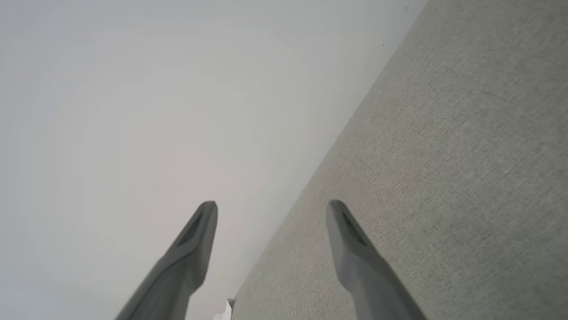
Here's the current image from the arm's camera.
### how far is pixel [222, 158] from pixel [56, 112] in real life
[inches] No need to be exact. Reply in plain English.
A straight line from pixel [56, 112] to pixel [222, 158] would be 13 in long.

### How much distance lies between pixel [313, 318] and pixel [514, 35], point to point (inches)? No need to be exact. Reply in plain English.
The Euclidean distance from pixel [313, 318] to pixel [514, 35] measures 12 in.

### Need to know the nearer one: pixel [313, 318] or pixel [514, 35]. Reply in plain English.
For pixel [313, 318] versus pixel [514, 35], closer to the camera is pixel [514, 35].

